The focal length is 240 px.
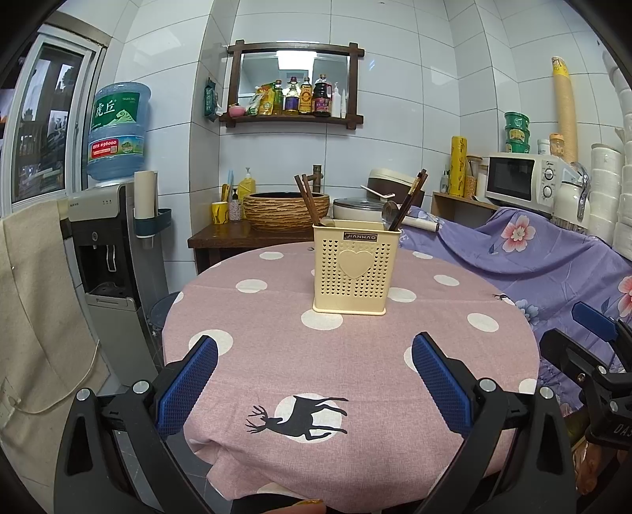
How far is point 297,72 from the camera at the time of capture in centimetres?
106.9

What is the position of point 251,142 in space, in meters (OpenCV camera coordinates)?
(-0.357, -0.682, 1.188)

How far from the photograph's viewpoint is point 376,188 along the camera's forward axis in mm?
1148

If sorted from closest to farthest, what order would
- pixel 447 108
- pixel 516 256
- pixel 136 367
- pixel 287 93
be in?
pixel 516 256
pixel 136 367
pixel 287 93
pixel 447 108

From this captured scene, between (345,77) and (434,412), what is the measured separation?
5.071ft

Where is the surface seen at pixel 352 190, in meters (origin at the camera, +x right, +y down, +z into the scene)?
(0.215, -0.433, 1.337)

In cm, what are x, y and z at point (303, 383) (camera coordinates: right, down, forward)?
(-1.5, 14.5, 27.6)

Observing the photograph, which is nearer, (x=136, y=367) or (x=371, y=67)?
(x=136, y=367)

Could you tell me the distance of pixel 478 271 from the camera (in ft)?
2.523

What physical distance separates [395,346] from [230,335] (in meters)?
0.258

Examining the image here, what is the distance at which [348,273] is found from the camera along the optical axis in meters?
0.403

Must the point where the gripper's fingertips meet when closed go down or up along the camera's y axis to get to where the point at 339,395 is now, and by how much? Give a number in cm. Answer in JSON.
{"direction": "down", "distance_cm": 11.9}

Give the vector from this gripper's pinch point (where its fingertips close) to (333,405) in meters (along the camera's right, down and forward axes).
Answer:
(0.020, 0.124, 0.114)

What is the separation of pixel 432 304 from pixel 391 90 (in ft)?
4.356

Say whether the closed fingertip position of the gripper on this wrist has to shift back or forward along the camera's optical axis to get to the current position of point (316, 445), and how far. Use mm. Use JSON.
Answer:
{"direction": "forward", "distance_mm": 62}

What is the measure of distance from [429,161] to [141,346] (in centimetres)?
182.7

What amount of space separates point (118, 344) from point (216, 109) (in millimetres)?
1152

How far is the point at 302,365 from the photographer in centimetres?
30.6

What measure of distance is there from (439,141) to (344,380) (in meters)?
1.550

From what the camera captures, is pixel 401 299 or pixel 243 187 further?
pixel 243 187

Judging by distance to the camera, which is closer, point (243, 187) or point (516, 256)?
point (516, 256)

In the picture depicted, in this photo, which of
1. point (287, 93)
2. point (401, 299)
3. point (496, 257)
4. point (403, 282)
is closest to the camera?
point (401, 299)

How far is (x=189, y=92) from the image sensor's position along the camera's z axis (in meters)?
0.714

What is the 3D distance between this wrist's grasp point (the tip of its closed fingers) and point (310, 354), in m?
0.218

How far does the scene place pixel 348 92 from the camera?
1.099m

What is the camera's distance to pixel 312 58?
1.033 metres

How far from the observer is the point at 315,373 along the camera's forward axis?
29.2 centimetres
